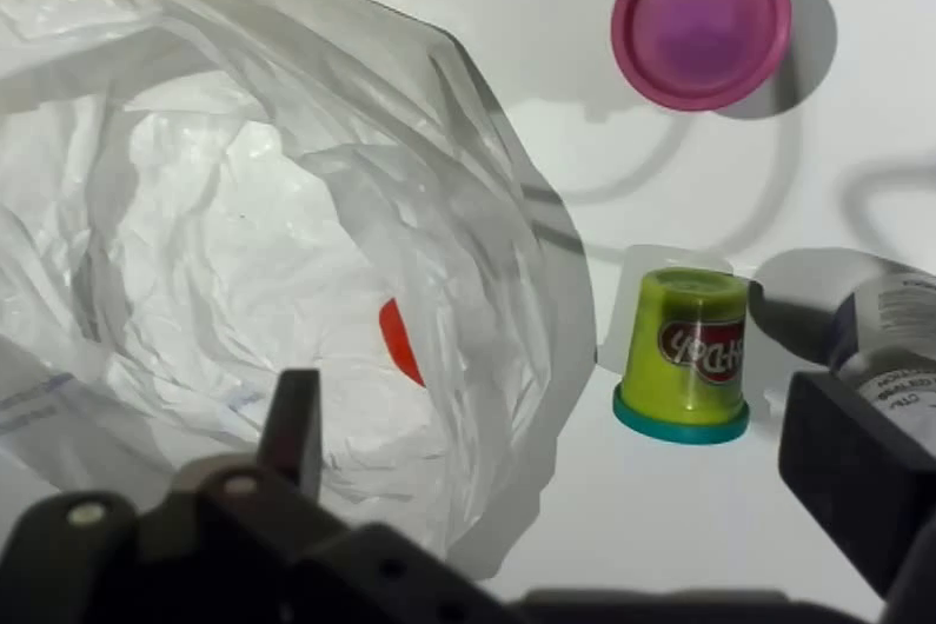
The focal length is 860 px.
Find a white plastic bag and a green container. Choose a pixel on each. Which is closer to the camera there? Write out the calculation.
White plastic bag: pixel (177, 157), depth ~ 41.5 cm
Green container: pixel (678, 398), depth ~ 29.8 cm
Comparison: 29.8 < 41.5
Answer: green container
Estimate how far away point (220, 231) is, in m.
0.429
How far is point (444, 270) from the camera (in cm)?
32.0
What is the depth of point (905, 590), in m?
0.088
